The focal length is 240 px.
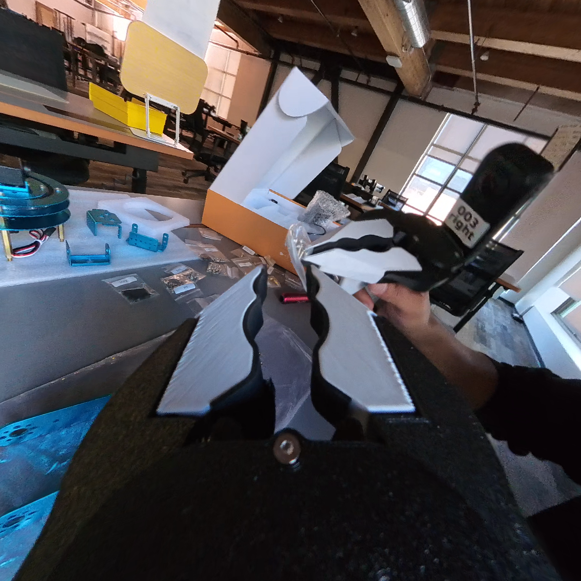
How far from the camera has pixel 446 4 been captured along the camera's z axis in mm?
3522

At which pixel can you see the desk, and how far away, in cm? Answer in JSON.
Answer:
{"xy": [63, 314], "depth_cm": 26.3}

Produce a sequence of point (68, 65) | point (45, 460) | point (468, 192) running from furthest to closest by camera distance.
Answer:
point (68, 65), point (468, 192), point (45, 460)

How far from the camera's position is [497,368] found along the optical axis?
1.296 feet

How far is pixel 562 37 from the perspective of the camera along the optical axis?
2.961m

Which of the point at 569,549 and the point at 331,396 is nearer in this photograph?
the point at 331,396

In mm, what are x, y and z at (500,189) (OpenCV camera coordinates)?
(159, -76, 184)

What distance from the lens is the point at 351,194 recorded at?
2.805 m

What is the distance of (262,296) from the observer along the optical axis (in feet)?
0.406

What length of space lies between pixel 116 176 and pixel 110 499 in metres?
3.222

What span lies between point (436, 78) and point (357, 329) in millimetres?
7178

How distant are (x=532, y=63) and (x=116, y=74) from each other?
7121 mm

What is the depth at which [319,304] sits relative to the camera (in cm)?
10.2

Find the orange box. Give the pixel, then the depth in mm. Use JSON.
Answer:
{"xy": [245, 226], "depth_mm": 558}

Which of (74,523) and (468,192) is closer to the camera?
(74,523)

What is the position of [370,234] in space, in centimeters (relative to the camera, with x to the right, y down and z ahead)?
(6.9, -4.9, 21.0)

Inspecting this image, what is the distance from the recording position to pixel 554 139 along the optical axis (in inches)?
75.68

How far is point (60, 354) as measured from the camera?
0.753ft

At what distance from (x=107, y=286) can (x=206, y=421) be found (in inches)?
13.29
